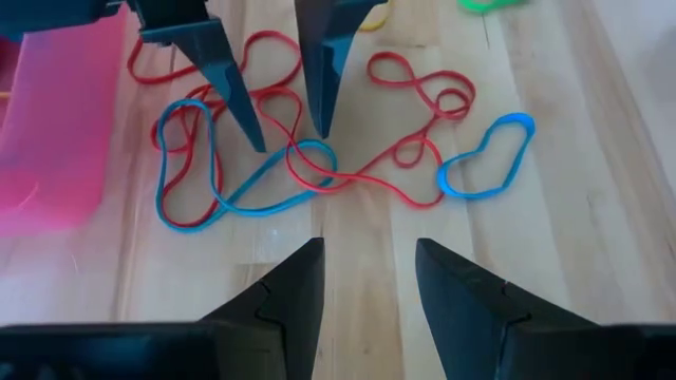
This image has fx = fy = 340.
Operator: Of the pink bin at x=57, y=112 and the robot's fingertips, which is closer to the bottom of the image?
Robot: the robot's fingertips
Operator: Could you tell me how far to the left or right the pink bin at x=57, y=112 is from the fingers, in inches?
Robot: 5.7 left
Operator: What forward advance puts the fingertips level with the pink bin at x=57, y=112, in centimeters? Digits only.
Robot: 6.8
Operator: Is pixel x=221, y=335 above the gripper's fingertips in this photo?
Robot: no
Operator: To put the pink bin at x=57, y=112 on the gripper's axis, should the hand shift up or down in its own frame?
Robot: up
